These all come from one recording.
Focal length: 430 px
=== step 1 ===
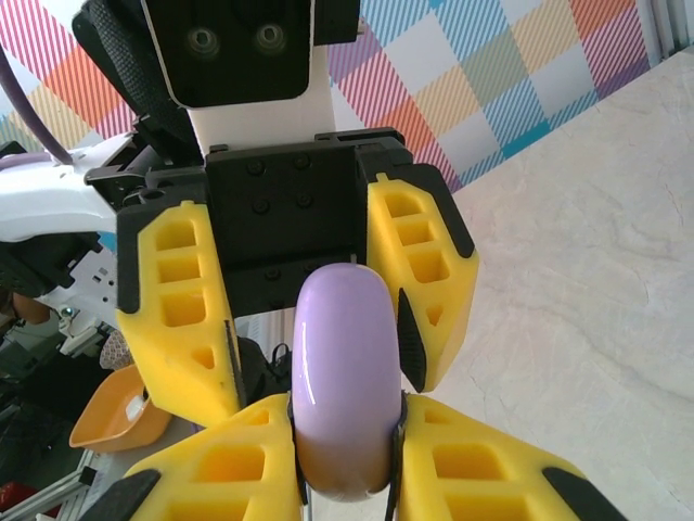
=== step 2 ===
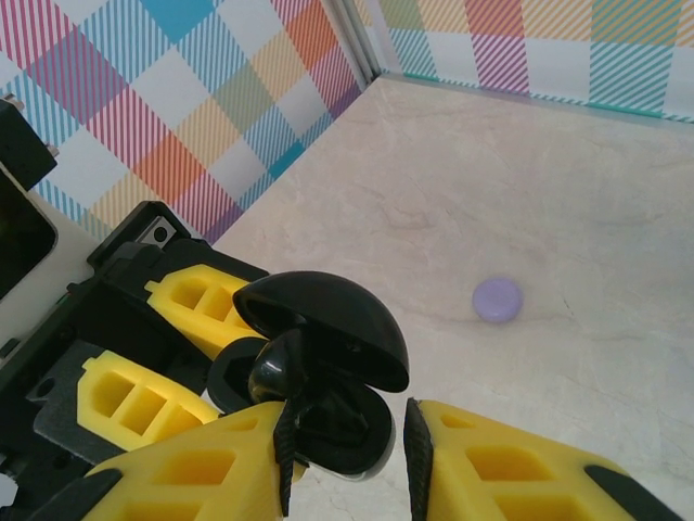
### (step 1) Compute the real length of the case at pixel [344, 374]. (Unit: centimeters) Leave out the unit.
4.2

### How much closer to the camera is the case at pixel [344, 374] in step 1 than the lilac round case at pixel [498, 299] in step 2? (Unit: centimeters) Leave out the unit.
37.2

